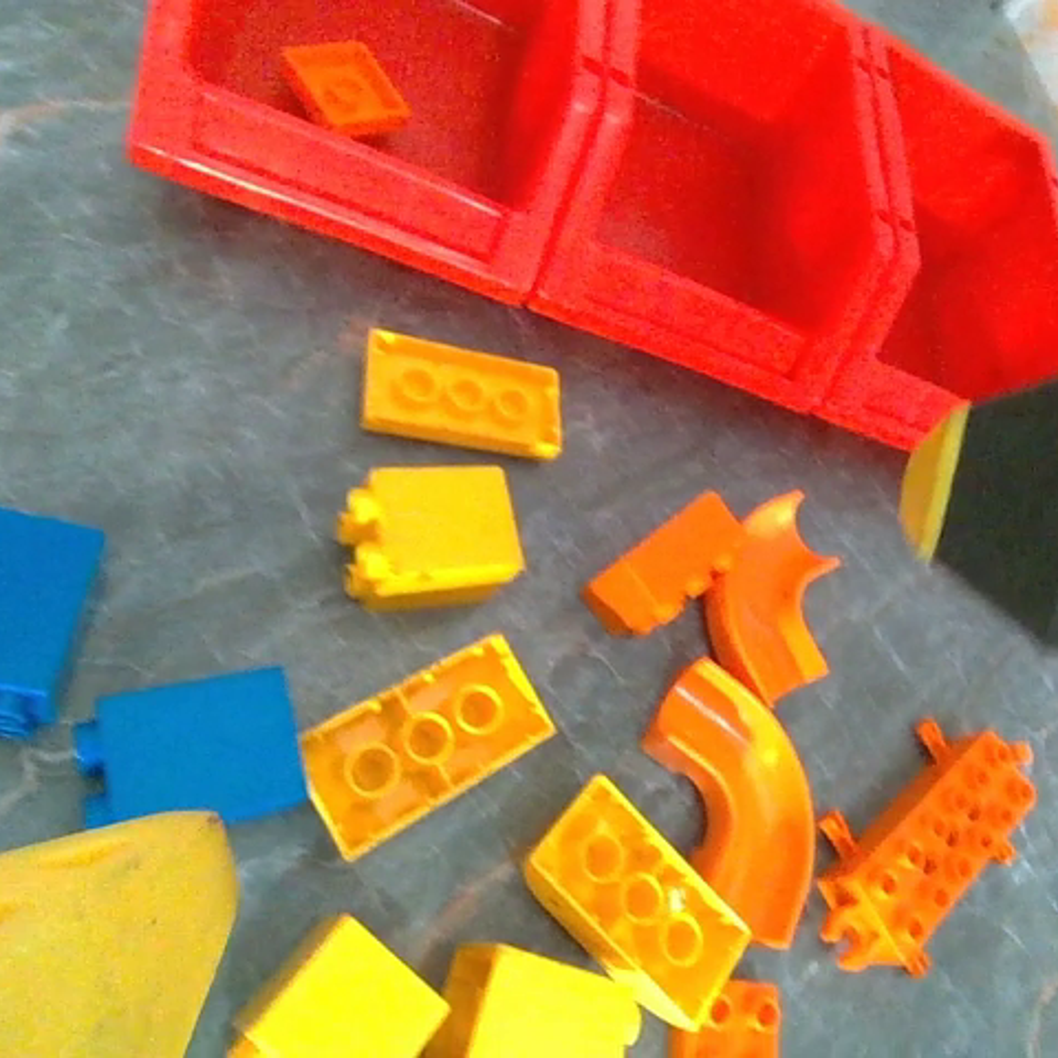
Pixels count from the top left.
Does the yellow brick seen at <426, 530> come in narrower than 0.03 meters?
No.
For the yellow lego seen at <618, 887> to reach the blue brick seen at <20, 571>, which vertical direction in the image does it need to move?
Up.
Direction check: does moving the blue brick seen at <20, 571> to the yellow lego seen at <618, 887> mean going left or right in the image?
Right.
Robot gripper fingers open to 0.06 meters: is the yellow lego seen at <618, 887> too wide to fit between them?
No.
From the camera's view, to reach the yellow lego seen at <618, 887>, which way must the yellow brick seen at <426, 530> travel horizontally?
Right.
To drag the yellow lego seen at <618, 887> across to the yellow brick seen at <426, 530>, does it go up or down in the image?
Up.
